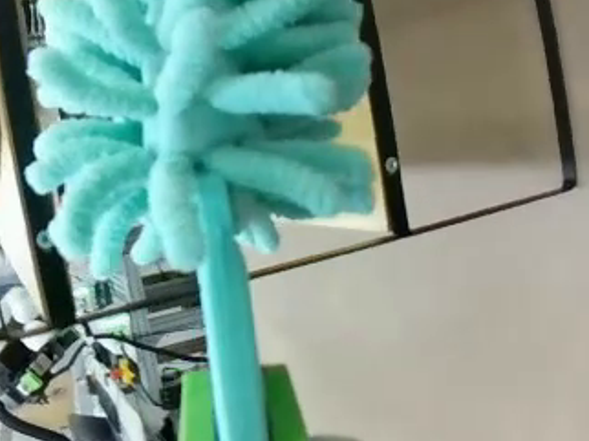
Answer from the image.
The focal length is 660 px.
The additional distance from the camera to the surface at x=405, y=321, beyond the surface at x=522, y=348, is 5.4 inches.
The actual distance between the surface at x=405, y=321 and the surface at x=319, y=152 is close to 19.8 inches.
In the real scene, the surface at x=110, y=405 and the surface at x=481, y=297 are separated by 107.1 inches, point to point.
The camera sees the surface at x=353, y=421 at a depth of 30.0 inches.
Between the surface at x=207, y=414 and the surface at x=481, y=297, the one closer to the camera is the surface at x=207, y=414.
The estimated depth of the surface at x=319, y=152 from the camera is 6.2 inches.
